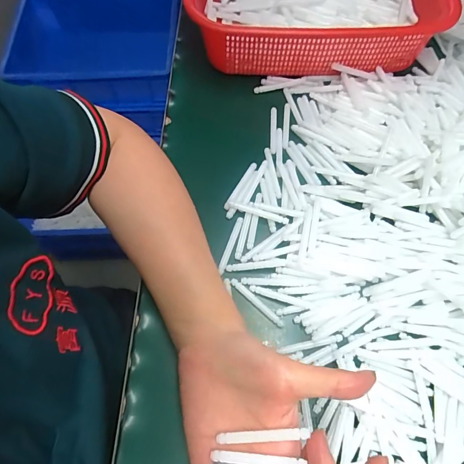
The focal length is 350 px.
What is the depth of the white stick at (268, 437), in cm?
21.6
